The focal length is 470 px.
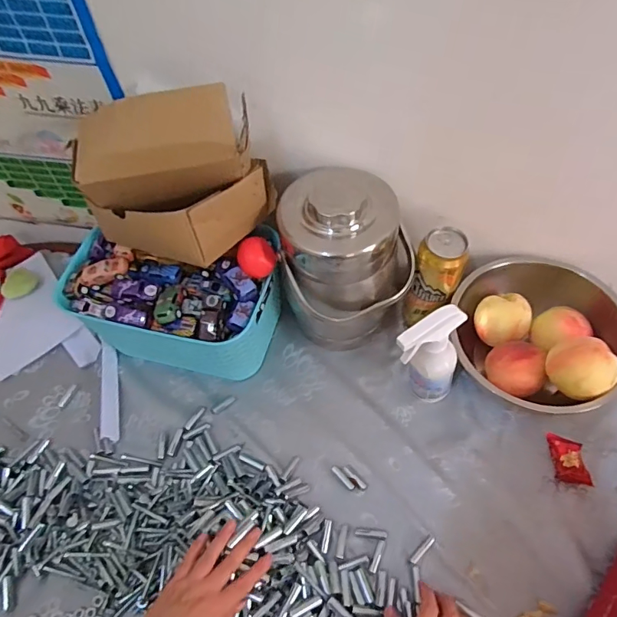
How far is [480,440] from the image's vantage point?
0.607 meters

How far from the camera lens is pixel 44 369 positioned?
2.405 ft

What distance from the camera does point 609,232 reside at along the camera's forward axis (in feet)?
2.211

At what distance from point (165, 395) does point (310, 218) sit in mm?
340

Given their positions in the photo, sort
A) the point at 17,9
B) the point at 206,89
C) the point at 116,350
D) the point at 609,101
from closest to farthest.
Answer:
the point at 206,89, the point at 17,9, the point at 609,101, the point at 116,350

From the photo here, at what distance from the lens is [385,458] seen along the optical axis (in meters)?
0.600

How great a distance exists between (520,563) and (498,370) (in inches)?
9.40

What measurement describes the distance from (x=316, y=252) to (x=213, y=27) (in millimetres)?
288

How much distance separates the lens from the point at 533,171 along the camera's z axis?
66.9 centimetres

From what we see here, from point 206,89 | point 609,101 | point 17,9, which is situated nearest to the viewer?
point 206,89

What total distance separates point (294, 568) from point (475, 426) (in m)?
0.303

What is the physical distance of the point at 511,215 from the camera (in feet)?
2.266

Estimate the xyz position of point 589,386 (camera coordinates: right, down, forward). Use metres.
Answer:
(0.339, 0.096, 0.541)

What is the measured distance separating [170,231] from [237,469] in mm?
328

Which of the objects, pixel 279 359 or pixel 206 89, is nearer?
pixel 206 89

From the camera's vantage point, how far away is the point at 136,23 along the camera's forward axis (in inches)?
22.13

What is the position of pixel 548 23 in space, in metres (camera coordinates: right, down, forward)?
(0.304, -0.353, 0.618)

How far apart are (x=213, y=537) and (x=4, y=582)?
0.276m

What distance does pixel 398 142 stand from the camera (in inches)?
26.89

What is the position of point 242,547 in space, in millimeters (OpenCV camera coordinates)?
(-73, 271, 500)

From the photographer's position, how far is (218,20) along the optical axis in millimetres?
592

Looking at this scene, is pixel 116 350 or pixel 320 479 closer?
pixel 320 479

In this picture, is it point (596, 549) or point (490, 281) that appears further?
point (490, 281)
